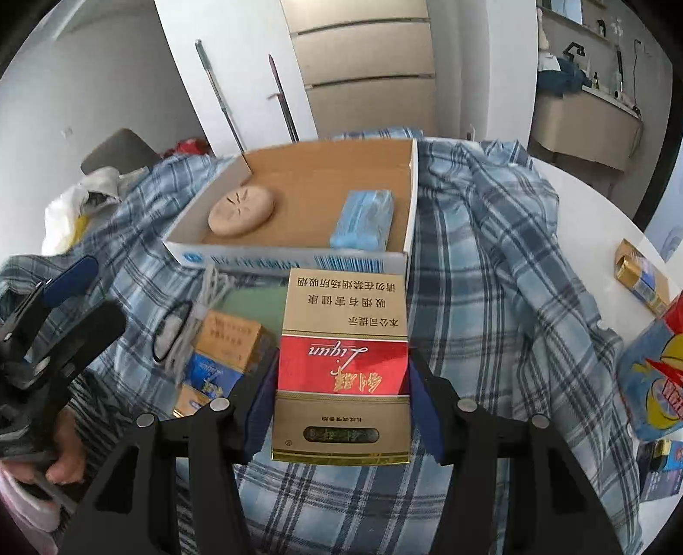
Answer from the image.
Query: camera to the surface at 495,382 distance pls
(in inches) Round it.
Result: 5 inches
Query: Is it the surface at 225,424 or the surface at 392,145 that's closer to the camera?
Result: the surface at 225,424
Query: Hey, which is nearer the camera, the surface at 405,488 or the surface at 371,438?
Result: the surface at 371,438
